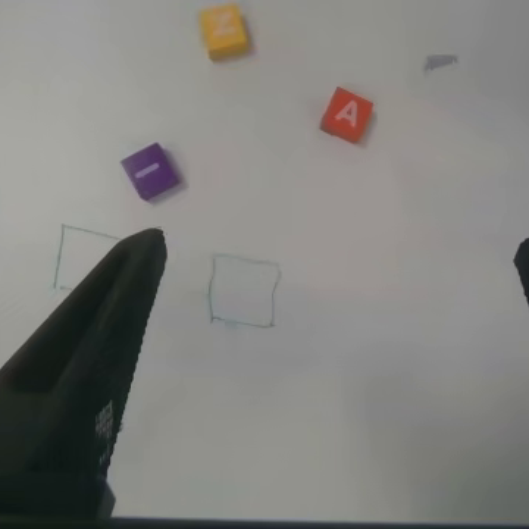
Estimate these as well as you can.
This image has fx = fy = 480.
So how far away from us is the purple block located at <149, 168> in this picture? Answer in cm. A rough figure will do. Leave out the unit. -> 34
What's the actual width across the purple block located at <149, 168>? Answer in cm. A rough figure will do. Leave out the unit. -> 3
